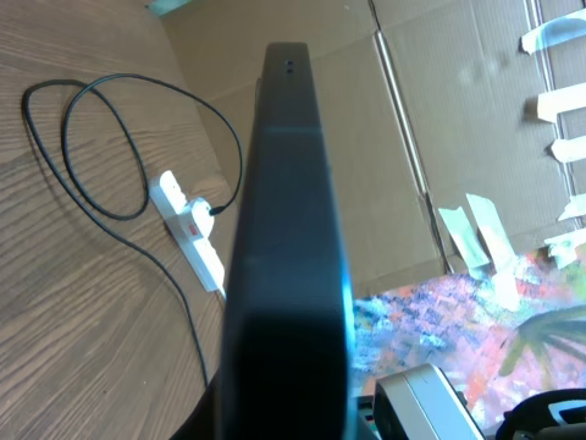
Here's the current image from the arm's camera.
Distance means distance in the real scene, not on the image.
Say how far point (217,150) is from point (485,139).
about 613 mm
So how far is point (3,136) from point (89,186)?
about 108 mm
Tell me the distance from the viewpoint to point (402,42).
about 876 mm
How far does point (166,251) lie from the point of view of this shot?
about 550 mm
